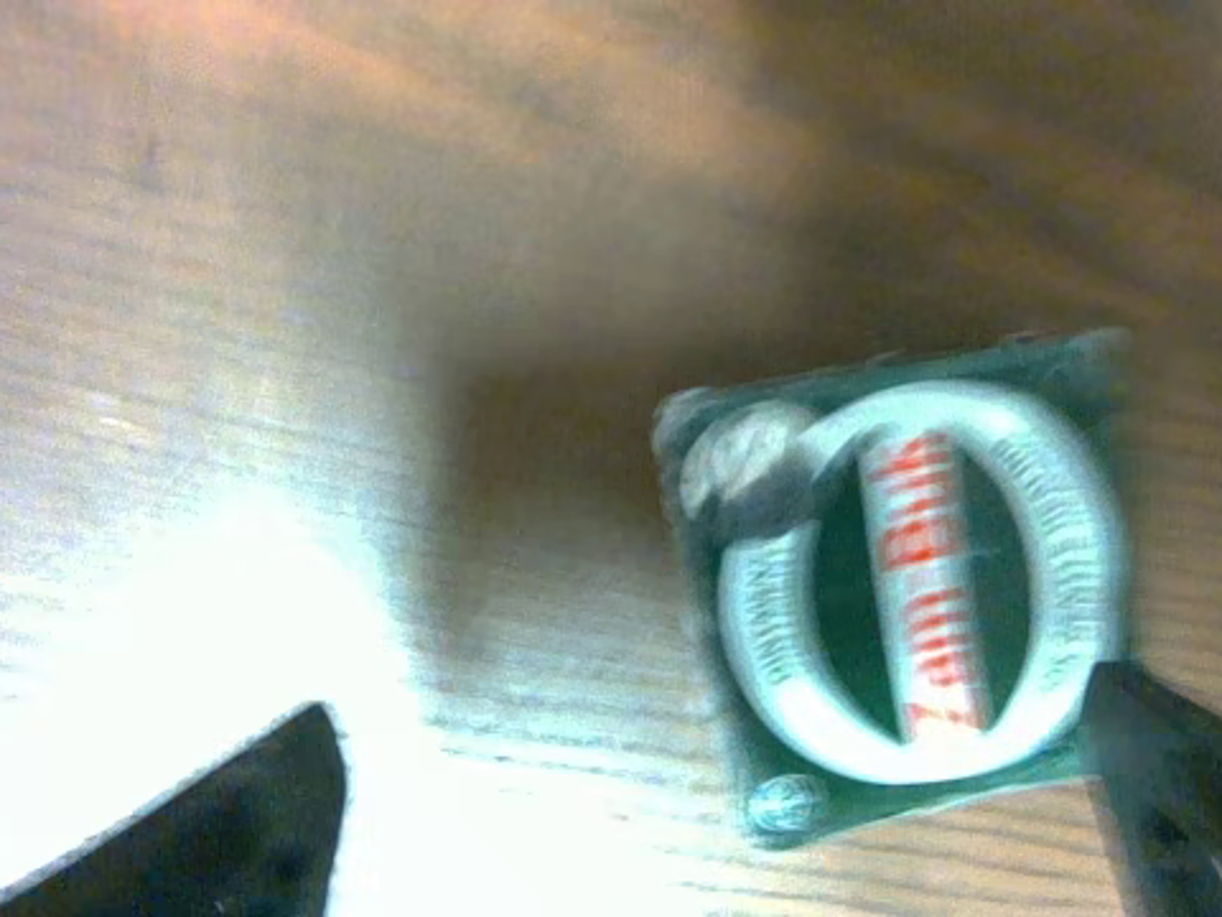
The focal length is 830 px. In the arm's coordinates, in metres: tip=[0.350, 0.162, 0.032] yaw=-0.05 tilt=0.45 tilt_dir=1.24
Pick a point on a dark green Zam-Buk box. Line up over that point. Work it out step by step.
Dark green Zam-Buk box: pixel (892, 500)
Going straight down, the gripper lands at: (663, 668)
Gap right in the image ≈ 0.030 m
Gap up in the image ≈ 0.029 m
Image right, in the arm's axes = (cos(yaw), sin(yaw)) = (cos(-0.05), sin(-0.05)) = (0.999, -0.050)
Image up, in the arm's axes = (-sin(yaw), cos(yaw)) = (0.050, 0.999)
Move = gap right * image right + gap up * image up = 0.030 * (0.999, -0.050) + 0.029 * (0.050, 0.999) = (0.031, 0.027) m
New position = tip + move = (0.350, 0.162) + (0.031, 0.027) = (0.381, 0.189) m
Length of the move = sqrt(0.031^2 + 0.027^2) = 0.041 m
Lined up before moving (within 0.02 m)? 0.041 >= 0.02, so no
